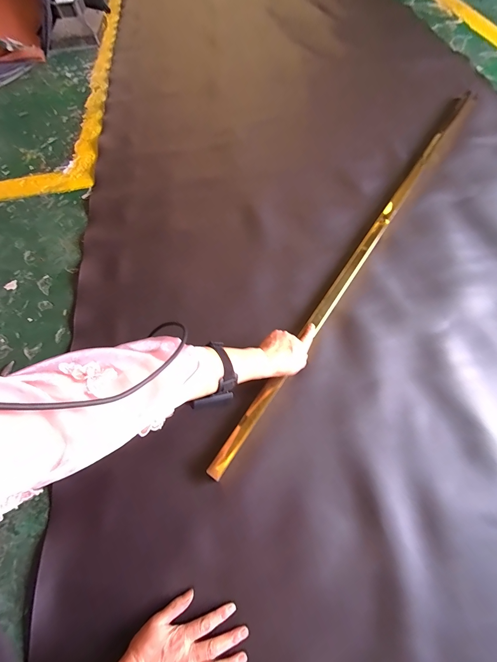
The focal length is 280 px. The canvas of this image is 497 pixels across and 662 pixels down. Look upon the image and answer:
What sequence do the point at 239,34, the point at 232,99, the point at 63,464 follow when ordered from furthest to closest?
1. the point at 239,34
2. the point at 232,99
3. the point at 63,464

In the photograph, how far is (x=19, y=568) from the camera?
46.4 centimetres

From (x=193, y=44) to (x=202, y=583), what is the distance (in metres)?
2.007

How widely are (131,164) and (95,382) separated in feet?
2.963

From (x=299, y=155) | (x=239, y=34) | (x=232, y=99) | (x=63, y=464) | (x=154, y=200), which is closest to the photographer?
(x=63, y=464)

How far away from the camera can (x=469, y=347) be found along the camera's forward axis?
23.27 inches

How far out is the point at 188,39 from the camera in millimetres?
1377

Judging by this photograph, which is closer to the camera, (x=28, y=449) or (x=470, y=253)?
(x=28, y=449)

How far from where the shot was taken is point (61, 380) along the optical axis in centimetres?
25.2

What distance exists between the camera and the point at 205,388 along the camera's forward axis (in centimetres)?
39.6

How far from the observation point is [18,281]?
0.733 m

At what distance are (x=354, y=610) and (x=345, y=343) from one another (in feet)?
1.412

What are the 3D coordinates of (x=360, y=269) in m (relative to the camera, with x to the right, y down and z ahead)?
(0.266, -0.147, 0.676)

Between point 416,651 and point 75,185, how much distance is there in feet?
4.294

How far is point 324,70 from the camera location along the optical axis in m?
1.178

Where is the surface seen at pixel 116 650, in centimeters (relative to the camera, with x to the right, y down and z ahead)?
(-18.6, 45.0, 39.9)

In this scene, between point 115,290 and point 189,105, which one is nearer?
point 115,290

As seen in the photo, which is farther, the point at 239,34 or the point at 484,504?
the point at 239,34

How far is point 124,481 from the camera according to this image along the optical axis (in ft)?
1.688

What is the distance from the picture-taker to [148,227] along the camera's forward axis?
78.1cm

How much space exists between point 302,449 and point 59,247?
807 millimetres

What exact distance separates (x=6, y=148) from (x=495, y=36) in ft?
6.621

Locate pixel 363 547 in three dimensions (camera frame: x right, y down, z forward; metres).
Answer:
(0.180, 0.340, 0.446)
